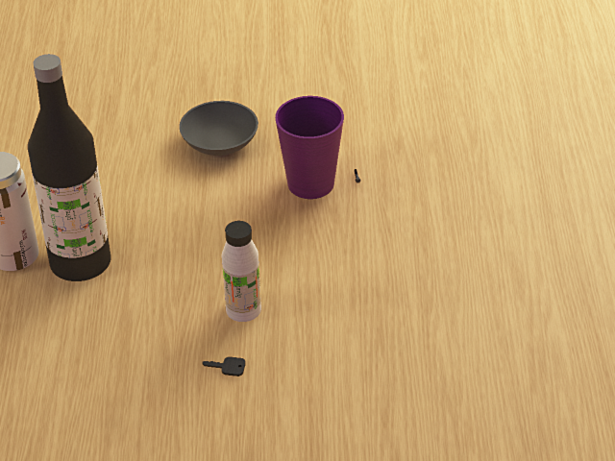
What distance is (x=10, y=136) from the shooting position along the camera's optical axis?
199.5 cm

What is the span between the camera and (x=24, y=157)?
77.27 inches

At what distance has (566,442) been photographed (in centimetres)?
158.9

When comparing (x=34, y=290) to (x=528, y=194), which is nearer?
(x=34, y=290)

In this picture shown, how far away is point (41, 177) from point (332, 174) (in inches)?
15.27

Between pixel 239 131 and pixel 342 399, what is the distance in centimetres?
49.2

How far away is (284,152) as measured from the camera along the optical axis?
184.7 cm

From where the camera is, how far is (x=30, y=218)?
5.800 ft

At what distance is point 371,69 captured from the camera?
6.868 feet

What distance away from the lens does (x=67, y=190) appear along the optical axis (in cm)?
168.7

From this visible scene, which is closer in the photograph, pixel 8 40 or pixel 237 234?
pixel 237 234

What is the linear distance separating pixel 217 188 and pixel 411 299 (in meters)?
0.318

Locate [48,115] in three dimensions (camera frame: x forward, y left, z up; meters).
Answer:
(1.641, 0.290, 0.129)

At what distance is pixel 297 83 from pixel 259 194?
0.243 m

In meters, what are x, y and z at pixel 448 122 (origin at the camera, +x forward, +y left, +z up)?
(2.001, -0.192, 0.148)

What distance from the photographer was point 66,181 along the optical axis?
1.678 m
